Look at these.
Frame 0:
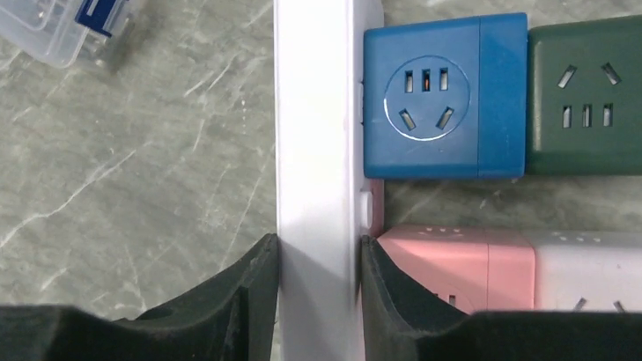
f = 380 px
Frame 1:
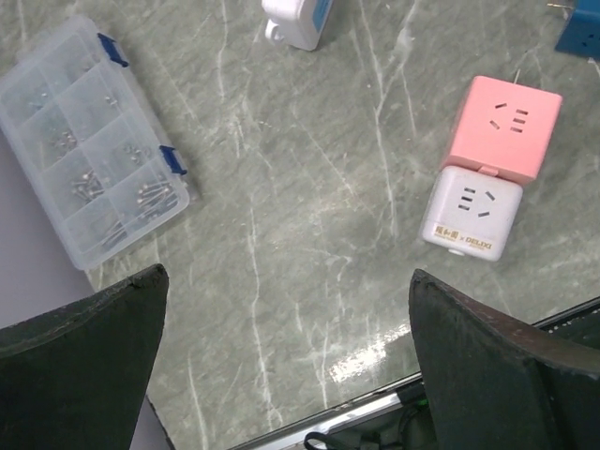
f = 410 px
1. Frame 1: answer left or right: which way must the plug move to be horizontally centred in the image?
Left.
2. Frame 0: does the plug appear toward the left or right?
Right.
